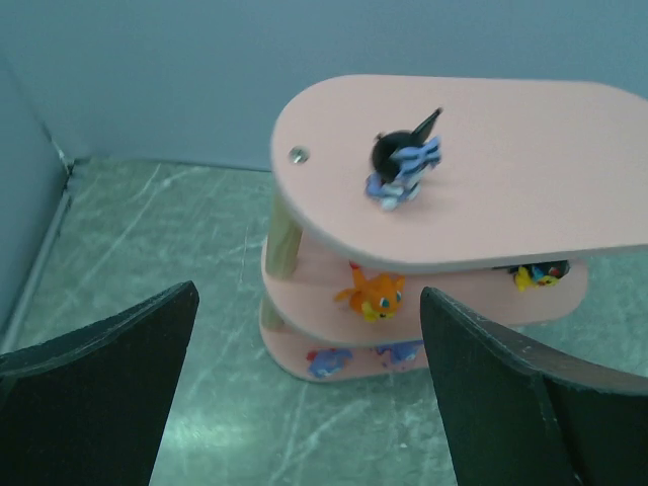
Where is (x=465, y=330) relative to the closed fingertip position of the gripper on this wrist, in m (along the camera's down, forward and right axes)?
(0.004, -0.049, 0.042)

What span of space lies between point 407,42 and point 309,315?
37.6cm

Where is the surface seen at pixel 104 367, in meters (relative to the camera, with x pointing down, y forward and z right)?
(0.027, 0.088, -0.049)

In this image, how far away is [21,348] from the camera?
51.0cm

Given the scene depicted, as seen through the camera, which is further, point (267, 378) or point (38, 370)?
point (267, 378)

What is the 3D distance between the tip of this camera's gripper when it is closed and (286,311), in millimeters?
247

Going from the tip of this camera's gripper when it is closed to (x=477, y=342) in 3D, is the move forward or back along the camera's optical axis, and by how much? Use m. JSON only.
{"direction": "back", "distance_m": 0.057}

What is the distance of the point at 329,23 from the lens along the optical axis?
1.605 feet

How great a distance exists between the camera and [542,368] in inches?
2.86

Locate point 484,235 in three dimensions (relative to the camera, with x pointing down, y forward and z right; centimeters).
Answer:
(-0.7, 26.2, 10.7)

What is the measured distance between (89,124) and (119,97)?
0.281ft

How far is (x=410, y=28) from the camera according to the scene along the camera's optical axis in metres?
0.50

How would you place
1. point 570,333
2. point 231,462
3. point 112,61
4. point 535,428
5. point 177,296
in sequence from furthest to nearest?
point 570,333 → point 112,61 → point 231,462 → point 177,296 → point 535,428

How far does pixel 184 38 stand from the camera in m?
0.50

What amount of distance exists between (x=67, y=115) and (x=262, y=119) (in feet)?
0.99

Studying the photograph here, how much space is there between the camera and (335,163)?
0.898 ft

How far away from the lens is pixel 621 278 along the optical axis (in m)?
0.74

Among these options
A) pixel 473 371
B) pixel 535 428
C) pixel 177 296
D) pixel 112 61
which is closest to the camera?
pixel 535 428

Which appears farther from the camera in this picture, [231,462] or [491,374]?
[231,462]

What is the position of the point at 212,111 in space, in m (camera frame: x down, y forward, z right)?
(-0.206, 0.609, -0.170)

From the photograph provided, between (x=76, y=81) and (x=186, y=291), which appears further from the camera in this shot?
(x=76, y=81)

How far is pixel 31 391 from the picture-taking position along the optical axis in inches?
2.61

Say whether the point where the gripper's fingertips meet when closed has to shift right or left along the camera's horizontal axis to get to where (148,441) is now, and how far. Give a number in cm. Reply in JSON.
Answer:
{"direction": "left", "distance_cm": 4.3}

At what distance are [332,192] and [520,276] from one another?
0.29 metres

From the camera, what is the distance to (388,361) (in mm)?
529

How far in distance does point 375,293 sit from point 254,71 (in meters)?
0.37

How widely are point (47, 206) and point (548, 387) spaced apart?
2.421 feet
